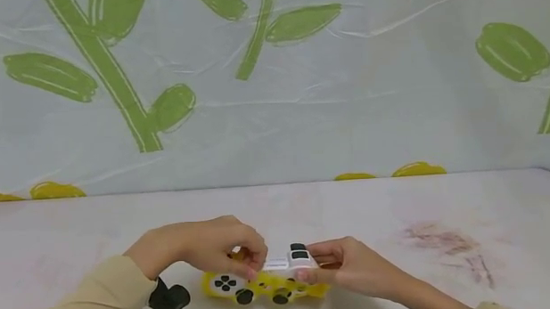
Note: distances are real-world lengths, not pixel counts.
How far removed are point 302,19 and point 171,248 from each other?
0.334m

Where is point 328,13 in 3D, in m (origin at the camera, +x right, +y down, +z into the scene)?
(0.064, -0.190, 0.515)

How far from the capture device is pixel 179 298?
432 millimetres

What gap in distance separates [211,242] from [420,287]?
22.1 cm

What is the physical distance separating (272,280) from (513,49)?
455 mm

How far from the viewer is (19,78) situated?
1.720 feet

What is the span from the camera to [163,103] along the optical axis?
583 millimetres

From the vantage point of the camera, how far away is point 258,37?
521mm

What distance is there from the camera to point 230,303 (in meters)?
0.555

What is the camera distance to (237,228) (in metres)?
0.468

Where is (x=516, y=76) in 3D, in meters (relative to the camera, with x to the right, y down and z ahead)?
(0.329, -0.118, 0.615)

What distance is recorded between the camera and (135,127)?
2.003 ft

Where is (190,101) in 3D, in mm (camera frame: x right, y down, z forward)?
(-120, -82, 577)

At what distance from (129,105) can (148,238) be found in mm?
253

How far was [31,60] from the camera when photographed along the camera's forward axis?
51.0 cm

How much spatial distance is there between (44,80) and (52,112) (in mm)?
63

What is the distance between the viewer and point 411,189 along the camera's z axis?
731 mm

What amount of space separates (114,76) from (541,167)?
27.65 inches
